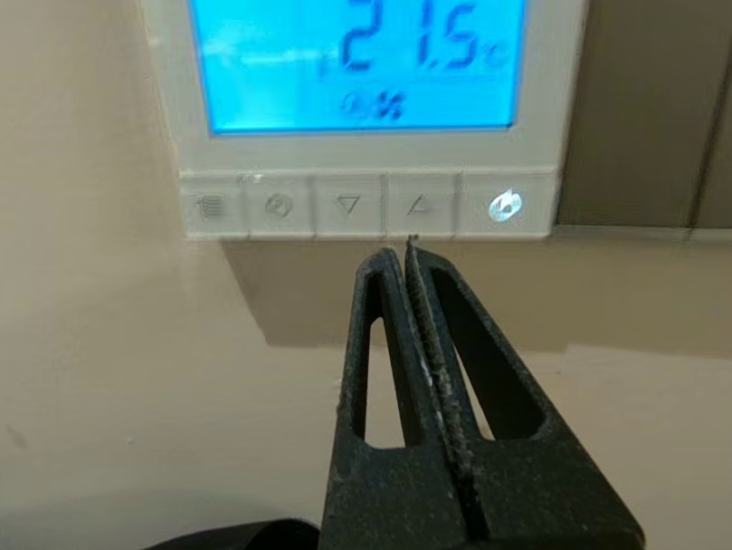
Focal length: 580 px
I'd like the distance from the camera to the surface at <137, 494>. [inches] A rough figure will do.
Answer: Roughly 8 inches.
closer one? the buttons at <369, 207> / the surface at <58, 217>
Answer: That's the buttons at <369, 207>.
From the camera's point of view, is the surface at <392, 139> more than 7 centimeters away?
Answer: yes
